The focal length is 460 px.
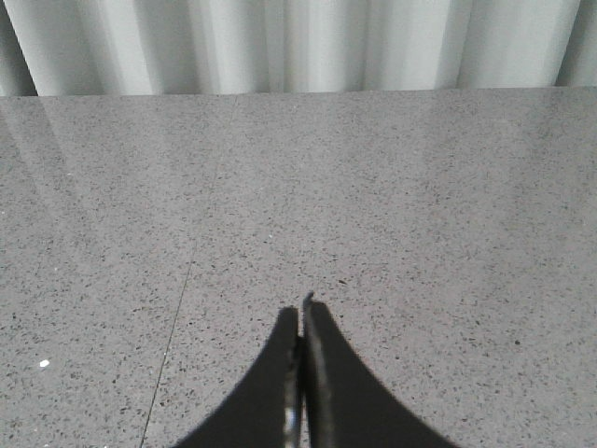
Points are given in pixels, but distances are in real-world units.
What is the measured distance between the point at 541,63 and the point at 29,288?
2.188ft

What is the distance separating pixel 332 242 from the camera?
1.299ft

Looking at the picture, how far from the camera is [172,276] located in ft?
1.206

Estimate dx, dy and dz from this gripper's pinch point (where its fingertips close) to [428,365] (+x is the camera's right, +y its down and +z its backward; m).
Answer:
(0.084, 0.067, -0.185)

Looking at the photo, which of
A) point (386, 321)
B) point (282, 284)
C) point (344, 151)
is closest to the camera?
point (386, 321)

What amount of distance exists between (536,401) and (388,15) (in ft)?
1.631

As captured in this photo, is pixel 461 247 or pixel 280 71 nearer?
pixel 461 247

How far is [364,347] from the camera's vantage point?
31.3 cm

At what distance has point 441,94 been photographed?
0.626 metres

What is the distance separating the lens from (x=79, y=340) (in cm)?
32.2

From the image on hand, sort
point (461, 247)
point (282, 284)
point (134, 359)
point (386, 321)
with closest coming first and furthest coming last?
point (134, 359) → point (386, 321) → point (282, 284) → point (461, 247)

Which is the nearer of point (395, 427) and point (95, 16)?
point (395, 427)

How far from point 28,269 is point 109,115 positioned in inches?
11.01

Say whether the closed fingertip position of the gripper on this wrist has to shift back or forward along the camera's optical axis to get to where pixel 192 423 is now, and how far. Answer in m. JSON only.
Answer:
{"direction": "forward", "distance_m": 0.158}

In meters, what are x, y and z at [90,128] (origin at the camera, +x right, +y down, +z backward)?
(-0.251, -0.104, -0.568)

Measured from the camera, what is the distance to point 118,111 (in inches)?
23.78

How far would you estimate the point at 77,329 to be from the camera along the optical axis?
1.082ft

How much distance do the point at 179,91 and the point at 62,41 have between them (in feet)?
0.522

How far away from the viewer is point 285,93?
25.15 inches

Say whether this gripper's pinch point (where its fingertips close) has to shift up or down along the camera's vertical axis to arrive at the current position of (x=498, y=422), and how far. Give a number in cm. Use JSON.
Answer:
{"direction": "down", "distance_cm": 9.1}

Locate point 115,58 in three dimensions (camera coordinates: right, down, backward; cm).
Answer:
(-24.3, -20.9, -62.4)

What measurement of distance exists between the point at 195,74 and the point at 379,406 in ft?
2.130

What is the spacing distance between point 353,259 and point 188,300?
5.30 inches

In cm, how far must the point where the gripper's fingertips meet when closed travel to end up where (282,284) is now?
24.4

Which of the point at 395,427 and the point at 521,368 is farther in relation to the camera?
the point at 521,368

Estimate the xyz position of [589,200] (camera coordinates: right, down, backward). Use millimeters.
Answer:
(277, -12, -437)

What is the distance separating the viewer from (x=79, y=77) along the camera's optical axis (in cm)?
65.0
